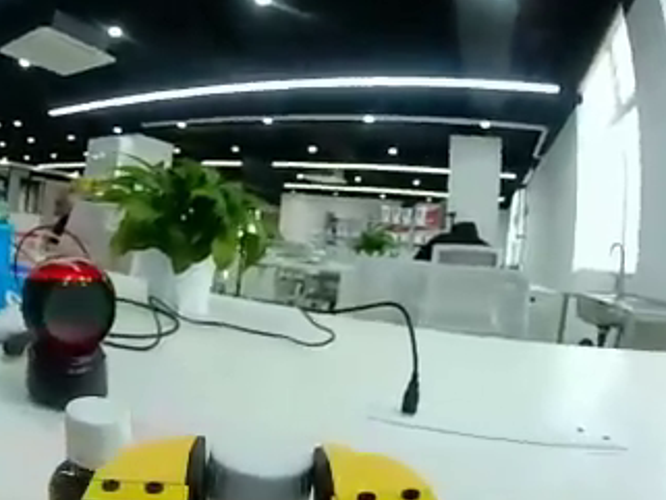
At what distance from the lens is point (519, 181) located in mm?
5738

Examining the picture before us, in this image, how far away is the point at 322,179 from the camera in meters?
5.316

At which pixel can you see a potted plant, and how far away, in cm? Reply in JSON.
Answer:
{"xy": [183, 210], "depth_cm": 76.9}

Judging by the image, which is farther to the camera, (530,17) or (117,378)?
(530,17)

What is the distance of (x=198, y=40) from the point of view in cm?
350.2

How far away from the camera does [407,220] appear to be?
5.257 meters

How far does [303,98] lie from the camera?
4.697 m

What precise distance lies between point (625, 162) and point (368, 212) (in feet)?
10.423

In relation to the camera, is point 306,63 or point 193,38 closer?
point 193,38

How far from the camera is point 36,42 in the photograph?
3001 mm

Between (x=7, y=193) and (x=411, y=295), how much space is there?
5.576 metres

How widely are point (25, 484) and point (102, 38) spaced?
164.02 inches

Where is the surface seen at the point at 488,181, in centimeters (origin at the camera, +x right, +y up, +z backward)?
(195.9, 83.0, -519.9)

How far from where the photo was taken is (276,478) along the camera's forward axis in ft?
0.316

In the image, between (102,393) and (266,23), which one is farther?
(266,23)

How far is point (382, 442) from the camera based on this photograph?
37.7 centimetres

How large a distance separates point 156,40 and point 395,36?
2152 millimetres

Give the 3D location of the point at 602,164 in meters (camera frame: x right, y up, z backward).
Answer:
(2.204, 0.648, -3.019)
